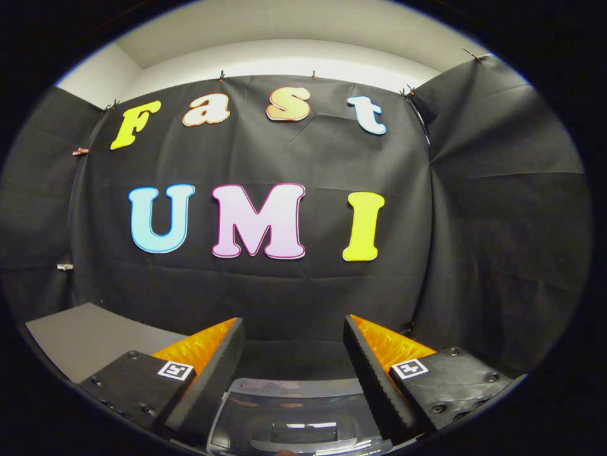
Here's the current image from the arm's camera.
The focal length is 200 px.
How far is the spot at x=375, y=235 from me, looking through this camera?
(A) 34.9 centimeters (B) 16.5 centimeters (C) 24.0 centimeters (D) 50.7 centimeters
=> D
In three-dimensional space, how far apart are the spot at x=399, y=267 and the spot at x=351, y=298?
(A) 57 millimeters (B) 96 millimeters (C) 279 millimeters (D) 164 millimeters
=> D
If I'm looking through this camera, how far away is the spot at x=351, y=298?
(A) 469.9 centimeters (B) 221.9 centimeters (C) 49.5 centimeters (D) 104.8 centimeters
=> C
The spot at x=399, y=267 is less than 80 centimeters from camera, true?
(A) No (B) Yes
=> B
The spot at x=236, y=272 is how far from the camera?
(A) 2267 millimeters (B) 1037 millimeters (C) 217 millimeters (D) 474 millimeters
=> D
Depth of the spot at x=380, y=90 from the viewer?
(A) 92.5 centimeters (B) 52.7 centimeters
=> B
